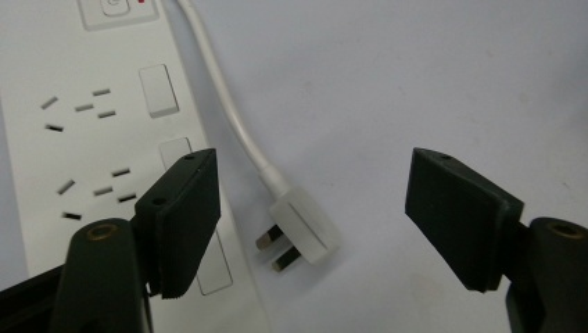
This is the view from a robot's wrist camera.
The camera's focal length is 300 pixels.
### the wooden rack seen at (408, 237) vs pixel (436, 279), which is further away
can't see any wooden rack

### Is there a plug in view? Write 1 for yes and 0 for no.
1

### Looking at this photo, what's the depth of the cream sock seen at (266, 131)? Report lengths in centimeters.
cream sock not visible

